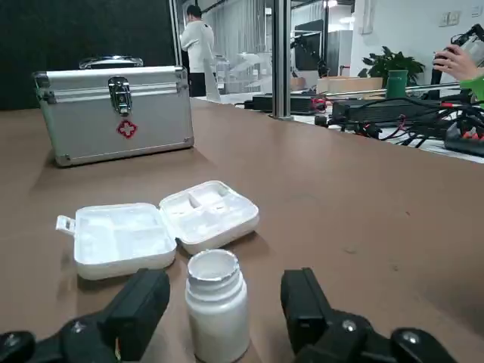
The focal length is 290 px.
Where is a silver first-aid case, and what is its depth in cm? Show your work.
Position in the image: (113, 113)
Endpoints: (44, 119), (189, 97)
Span in pixels = √((189 - 44)² + (119 - 97)²) = 147 px
Actual span ≈ 24.3 cm
Depth = focal length × actual span / span in pixels = 290 × 24.3 / 147 = 47.9 cm
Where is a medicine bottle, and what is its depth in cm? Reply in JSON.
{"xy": [217, 283], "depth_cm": 13.9}
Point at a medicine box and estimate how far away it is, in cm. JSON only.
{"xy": [162, 228], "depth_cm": 26.9}
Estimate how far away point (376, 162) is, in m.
0.462
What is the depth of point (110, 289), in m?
0.215
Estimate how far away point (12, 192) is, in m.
0.412
